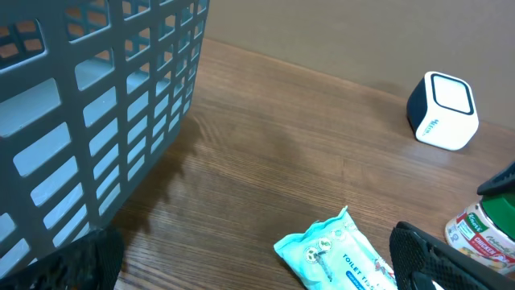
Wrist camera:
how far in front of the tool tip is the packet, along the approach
90 mm.
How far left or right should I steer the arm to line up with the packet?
Right 63 mm.
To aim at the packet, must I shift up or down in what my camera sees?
Down.
